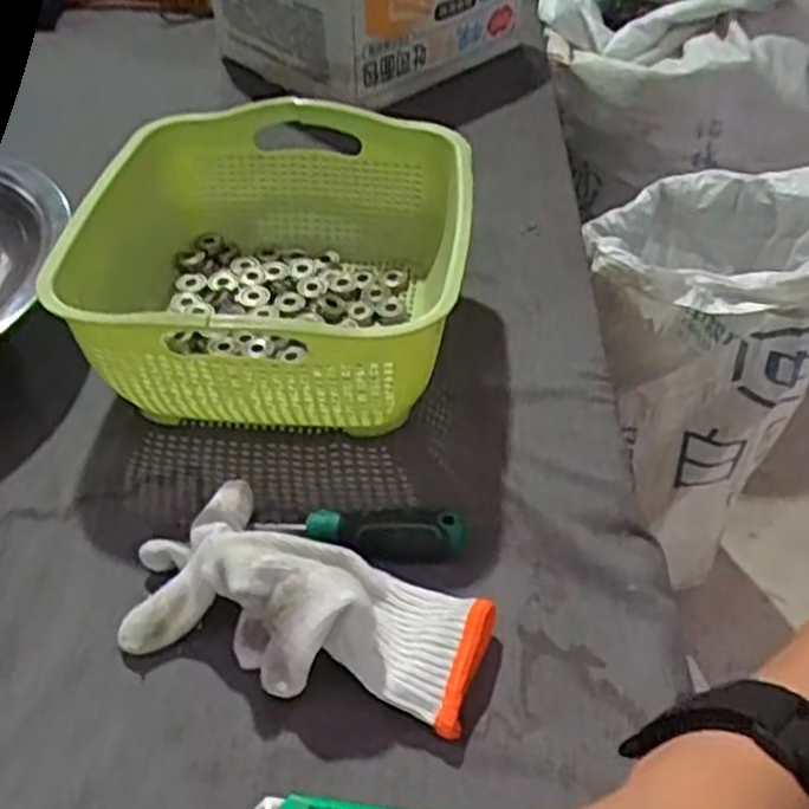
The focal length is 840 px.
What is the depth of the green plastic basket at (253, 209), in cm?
55.3
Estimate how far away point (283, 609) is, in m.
0.395
